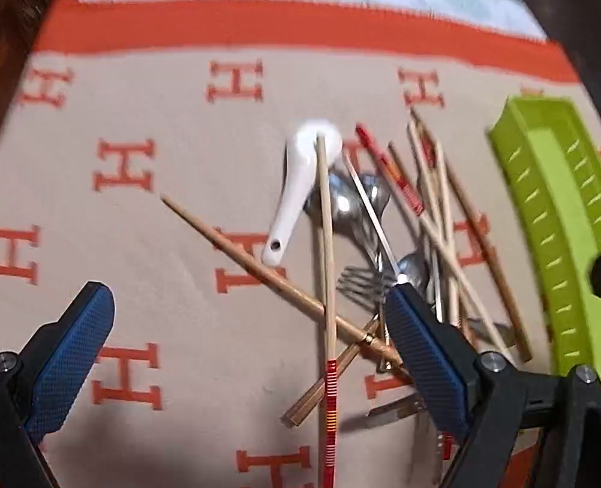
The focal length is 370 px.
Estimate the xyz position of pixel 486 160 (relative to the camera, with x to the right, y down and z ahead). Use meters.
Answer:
(0.174, -0.069, 0.305)

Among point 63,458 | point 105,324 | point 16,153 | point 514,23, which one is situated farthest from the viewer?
point 514,23

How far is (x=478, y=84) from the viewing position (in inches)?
13.21

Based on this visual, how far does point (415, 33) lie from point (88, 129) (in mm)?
345

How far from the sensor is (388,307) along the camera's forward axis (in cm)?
12.1

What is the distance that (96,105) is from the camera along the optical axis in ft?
0.83

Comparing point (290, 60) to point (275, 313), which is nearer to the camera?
point (275, 313)

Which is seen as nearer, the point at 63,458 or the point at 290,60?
the point at 63,458

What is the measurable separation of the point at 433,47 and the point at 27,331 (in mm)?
453

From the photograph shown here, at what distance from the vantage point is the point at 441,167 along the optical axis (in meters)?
0.28

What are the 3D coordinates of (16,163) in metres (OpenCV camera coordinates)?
(-0.224, -0.055, 0.224)

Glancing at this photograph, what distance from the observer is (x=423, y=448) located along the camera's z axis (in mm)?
224

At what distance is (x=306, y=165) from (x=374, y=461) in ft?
0.70

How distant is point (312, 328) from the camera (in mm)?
237

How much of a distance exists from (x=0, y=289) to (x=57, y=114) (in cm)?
15.2

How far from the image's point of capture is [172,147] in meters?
0.26

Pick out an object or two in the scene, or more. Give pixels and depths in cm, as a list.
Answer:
- empty lime-green tray (559, 221): 25.0 cm
- fork (358, 281): 25.1 cm
- white ceramic spoon (300, 185): 24.9 cm

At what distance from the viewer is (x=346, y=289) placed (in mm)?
249
